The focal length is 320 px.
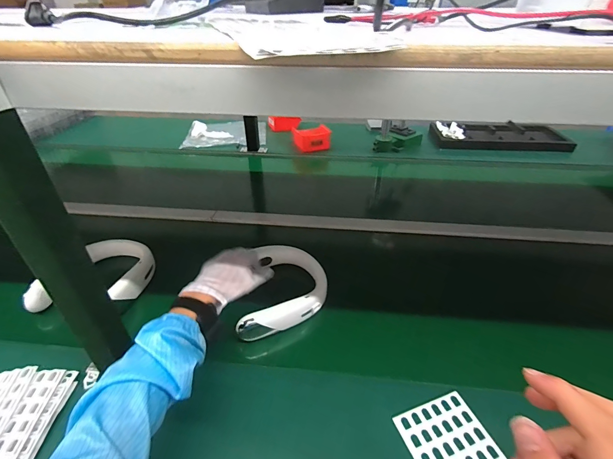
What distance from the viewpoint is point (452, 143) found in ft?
4.076

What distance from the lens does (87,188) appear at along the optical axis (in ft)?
4.504

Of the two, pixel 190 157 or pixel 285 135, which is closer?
pixel 190 157

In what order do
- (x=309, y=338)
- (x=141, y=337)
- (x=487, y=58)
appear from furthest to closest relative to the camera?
1. (x=309, y=338)
2. (x=141, y=337)
3. (x=487, y=58)

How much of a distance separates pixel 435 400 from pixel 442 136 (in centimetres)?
107.6

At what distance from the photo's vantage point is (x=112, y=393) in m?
0.347

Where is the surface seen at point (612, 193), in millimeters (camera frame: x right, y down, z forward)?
(1277, -149, 1355)

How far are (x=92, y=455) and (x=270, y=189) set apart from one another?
1071mm

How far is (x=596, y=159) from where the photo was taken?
126.8cm

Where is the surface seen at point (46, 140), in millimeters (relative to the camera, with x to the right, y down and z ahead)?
(-1063, -366, 1328)

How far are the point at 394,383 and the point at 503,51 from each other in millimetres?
444

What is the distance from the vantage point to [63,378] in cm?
49.1

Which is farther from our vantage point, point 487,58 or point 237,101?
point 237,101

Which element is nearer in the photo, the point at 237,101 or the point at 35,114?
the point at 237,101

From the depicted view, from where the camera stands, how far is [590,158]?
50.14 inches

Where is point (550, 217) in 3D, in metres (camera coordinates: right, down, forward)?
(1.089, -0.053, 1.451)

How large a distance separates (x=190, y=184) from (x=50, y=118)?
2.166 ft

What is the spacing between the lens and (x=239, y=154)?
47.78 inches

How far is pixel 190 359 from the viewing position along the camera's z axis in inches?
15.74

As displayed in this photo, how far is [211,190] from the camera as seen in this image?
1.267 meters

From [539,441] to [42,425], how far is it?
0.567 metres

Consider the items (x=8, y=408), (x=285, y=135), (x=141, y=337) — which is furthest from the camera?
(x=285, y=135)

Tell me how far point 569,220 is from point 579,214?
0.138 feet
